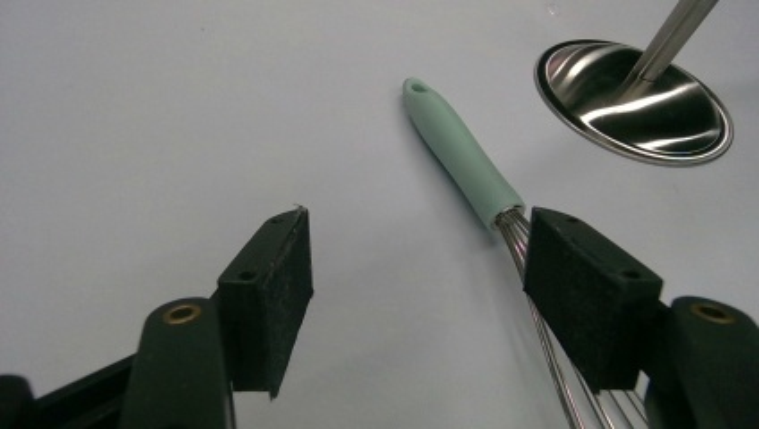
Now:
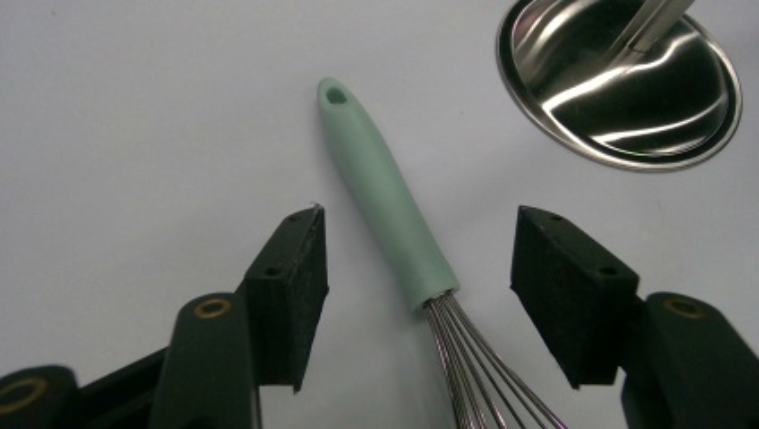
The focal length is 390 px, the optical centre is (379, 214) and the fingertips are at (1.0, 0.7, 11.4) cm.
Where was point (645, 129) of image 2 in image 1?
[659, 136]
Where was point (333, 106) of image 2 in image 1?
[417, 93]
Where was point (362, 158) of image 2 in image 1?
[443, 124]
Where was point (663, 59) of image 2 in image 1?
[670, 91]
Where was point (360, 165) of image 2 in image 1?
[441, 129]
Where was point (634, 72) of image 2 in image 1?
[646, 97]
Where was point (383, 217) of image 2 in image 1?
[461, 161]
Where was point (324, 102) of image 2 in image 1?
[410, 92]
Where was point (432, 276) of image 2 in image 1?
[502, 196]
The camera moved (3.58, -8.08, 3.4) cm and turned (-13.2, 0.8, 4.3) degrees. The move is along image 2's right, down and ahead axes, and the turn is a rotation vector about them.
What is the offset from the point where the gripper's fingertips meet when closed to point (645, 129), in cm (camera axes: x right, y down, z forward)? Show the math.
In image 1: (659, 136)
Lens distortion: small
With the camera's turn undone = (659, 136) rotated by (13.2, -0.8, -4.3) degrees = (663, 15)
Shift in y = 15 - 129 = -114 px
Pixels from centre = 15 - 214 = -199 px
Depth = (focal length * move down - pixels from centre * move ahead) / shift = (390 * (-8.08) - (-199) * 3.4) / (-114) = (-3151.2 - (-676.6)) / (-114) = -2474.6 / (-114) = 21.7 cm
Right of the camera = (x - centre x) * depth / focal length = (645 - 379) * 21.7 / 390 = 14.8 cm
Down from the camera = (y - centre y) * depth / focal length = (129 - 214) * 21.7 / 390 = -4.7 cm
From the fingertips = (right, down, depth) - fingertips = (14.8, -4.7, 21.7) - (1.0, 0.7, 11.4) = (13.8, -5.4, 10.3) cm
Would the fingertips close on that exact spot? no
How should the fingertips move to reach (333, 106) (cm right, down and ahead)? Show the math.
In image 1: (417, 93)
Lens distortion: small
With the camera's turn undone = (417, 93) rotated by (13.2, -0.8, -4.3) degrees = (402, -18)
Shift in y = -18 - 106 = -124 px
Pixels from centre = -18 - 214 = -232 px
Depth = (focal length * move down - pixels from centre * move ahead) / shift = (390 * (-8.08) - (-232) * 3.4) / (-124) = (-3151.2 - (-788.8)) / (-124) = -2362.4 / (-124) = 19.1 cm
Right of the camera = (x - centre x) * depth / focal length = (333 - 379) * 19.1 / 390 = -2.3 cm
Down from the camera = (y - centre y) * depth / focal length = (106 - 214) * 19.1 / 390 = -5.3 cm
From the fingertips = (right, down, depth) - fingertips = (-2.3, -5.3, 19.1) - (1.0, 0.7, 11.4) = (-3.3, -6.0, 7.7) cm
Would the fingertips close on that exact spot? no
